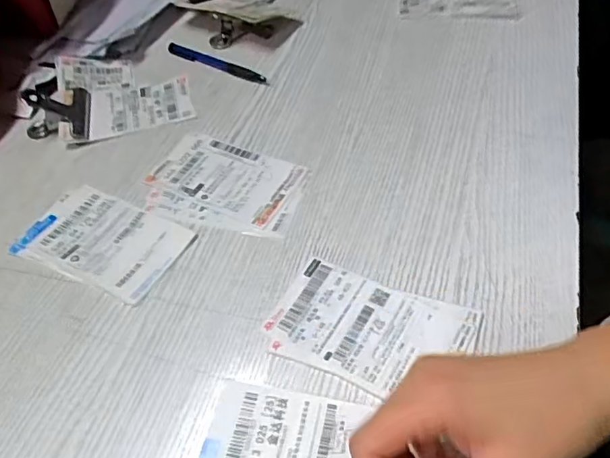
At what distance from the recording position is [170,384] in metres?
0.36

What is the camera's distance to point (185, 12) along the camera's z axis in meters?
0.62

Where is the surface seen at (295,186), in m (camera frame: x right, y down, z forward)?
(-0.008, -0.037, 0.463)

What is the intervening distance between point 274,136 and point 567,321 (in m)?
0.29

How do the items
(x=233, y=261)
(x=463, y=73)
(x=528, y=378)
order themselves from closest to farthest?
(x=528, y=378) → (x=233, y=261) → (x=463, y=73)

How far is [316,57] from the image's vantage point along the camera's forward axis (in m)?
0.58

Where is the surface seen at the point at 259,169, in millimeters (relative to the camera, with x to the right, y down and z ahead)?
(-40, -53, 481)

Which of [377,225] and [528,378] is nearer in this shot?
[528,378]

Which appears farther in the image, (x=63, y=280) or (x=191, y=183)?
(x=191, y=183)

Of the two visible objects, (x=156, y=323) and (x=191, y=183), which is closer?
(x=156, y=323)

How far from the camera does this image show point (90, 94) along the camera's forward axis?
559 mm

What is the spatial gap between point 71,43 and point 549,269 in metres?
0.54

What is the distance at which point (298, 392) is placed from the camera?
13.67 inches

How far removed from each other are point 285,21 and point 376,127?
0.20 meters

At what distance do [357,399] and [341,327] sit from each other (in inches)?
2.05

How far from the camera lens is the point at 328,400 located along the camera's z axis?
342mm

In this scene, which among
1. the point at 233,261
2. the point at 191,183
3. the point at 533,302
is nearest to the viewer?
the point at 533,302

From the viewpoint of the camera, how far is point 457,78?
550 millimetres

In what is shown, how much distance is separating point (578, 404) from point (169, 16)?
57.7cm

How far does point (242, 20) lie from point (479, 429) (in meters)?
0.50

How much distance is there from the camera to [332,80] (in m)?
0.55

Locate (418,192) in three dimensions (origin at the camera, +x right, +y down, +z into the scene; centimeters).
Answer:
(9.4, -3.1, 45.1)

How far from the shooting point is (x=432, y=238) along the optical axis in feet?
1.38
